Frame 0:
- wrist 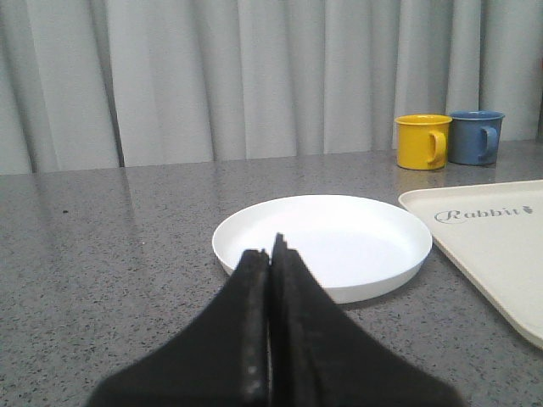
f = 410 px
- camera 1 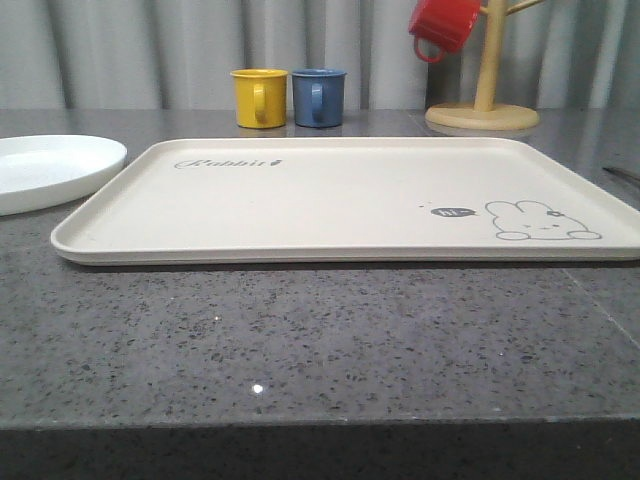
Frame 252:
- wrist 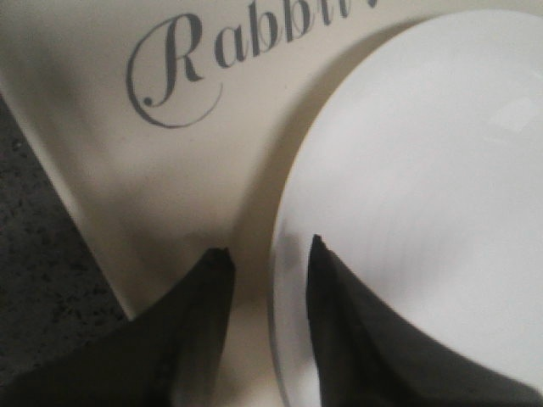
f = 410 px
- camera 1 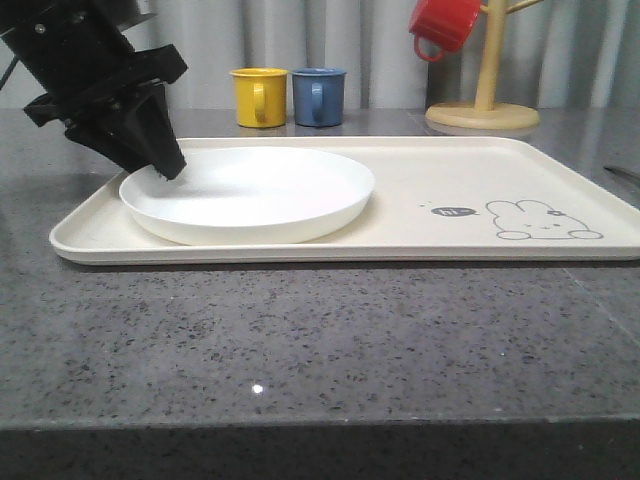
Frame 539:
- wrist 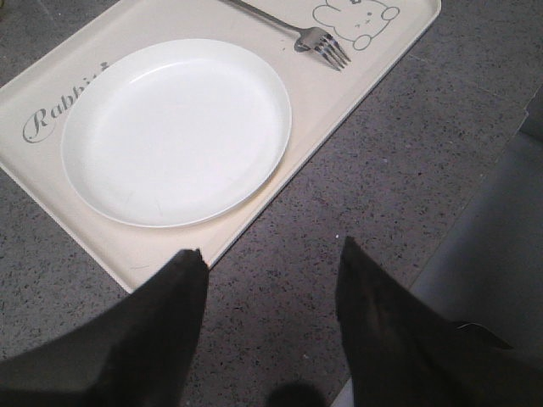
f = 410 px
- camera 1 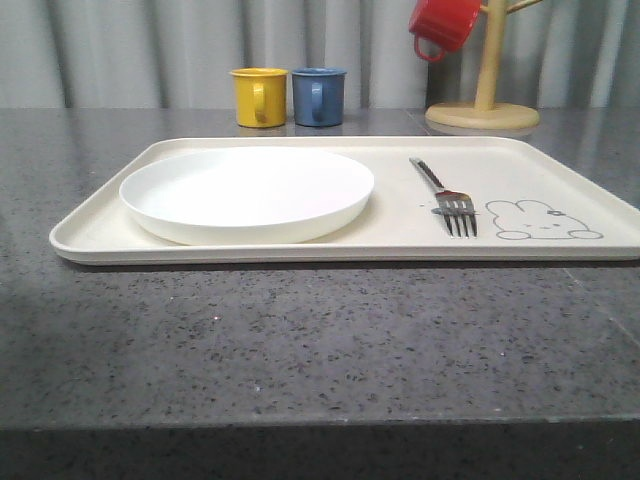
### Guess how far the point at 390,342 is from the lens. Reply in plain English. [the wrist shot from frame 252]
Looking through the camera, the point at 390,342 is about 7.4cm away.

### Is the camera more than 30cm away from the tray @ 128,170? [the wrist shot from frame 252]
Nope

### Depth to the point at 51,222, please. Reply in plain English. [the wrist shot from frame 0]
Looking through the camera, the point at 51,222 is about 48.9cm away.

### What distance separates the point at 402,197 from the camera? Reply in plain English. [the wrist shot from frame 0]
Relative to the camera, the point at 402,197 sits at a depth of 45.7cm.

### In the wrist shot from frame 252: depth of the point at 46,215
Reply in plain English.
From where the picture was taken, the point at 46,215 is about 12.1cm away.

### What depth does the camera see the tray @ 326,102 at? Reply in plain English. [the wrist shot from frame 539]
From the lens, the tray @ 326,102 is about 35.5cm away.

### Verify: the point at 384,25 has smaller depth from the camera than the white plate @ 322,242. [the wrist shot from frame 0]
Nope

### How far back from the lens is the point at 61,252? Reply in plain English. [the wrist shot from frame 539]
The point at 61,252 is at a depth of 30.9cm.

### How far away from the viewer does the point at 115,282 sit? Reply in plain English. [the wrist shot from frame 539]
The point at 115,282 is at a depth of 29.3cm.

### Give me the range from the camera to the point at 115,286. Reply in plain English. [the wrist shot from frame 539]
The point at 115,286 sits 29.2cm from the camera.

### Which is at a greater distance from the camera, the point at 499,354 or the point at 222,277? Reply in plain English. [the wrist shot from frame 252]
Of the pair the point at 499,354 and the point at 222,277, the one farther out is the point at 499,354.

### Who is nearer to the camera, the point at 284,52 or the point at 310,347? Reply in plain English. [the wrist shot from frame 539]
Of the point at 284,52 and the point at 310,347, the shallower in depth is the point at 310,347.

